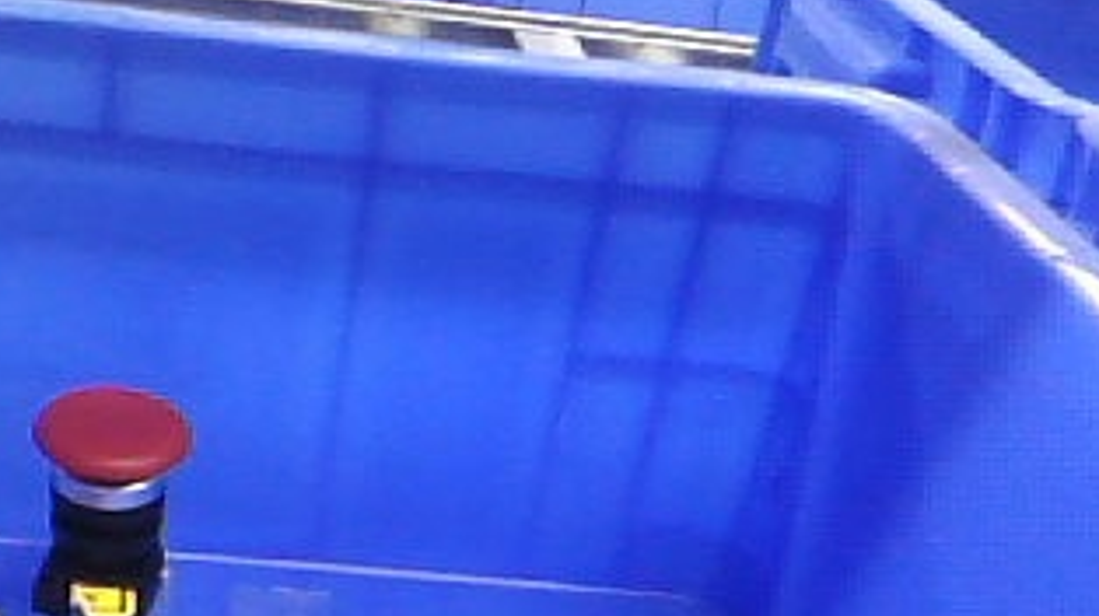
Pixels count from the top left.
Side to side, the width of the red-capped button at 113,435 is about 4 cm.
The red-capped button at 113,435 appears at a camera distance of 41 cm.
